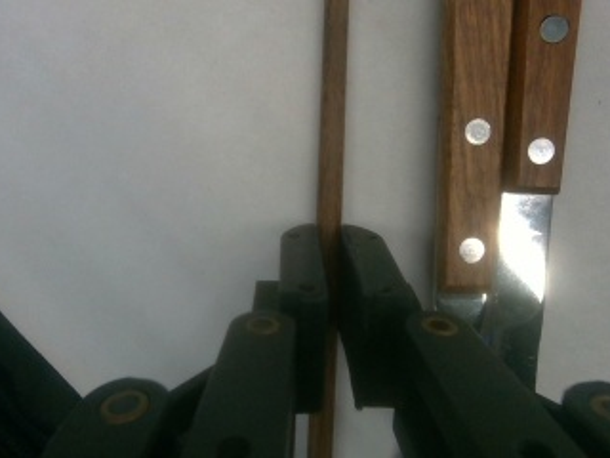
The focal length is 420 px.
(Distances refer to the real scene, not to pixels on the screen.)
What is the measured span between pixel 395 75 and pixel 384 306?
0.063m

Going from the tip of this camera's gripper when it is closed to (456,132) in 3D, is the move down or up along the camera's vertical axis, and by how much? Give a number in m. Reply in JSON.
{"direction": "up", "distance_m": 0.028}

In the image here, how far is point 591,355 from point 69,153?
0.148 meters

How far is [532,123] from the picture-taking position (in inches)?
3.74

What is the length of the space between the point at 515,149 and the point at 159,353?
0.340 feet

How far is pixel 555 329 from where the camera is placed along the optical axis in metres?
0.110

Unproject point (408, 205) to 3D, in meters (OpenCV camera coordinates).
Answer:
(0.027, -0.006, 0.107)

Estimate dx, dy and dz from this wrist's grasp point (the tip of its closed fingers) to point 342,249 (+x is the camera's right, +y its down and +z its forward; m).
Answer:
(0.003, -0.002, -0.024)

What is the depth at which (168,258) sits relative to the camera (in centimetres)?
10.9

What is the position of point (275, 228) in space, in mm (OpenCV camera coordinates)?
(-8, 0, 108)

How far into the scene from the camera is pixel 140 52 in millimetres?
104

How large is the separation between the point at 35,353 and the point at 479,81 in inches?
5.26

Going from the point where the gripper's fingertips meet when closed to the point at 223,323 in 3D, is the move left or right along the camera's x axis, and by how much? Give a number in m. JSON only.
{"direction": "left", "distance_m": 0.027}

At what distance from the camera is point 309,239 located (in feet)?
0.288

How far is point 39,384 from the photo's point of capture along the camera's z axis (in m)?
0.113

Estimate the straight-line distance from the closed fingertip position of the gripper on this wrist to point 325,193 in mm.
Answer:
17

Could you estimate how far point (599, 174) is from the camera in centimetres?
10.6

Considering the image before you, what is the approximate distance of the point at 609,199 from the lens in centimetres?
10.7

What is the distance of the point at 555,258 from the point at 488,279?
26 millimetres

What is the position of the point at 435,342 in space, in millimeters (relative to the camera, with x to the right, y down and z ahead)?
(20, 17, 63)

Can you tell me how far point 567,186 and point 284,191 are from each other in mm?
72

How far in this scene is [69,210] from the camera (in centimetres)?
10.8
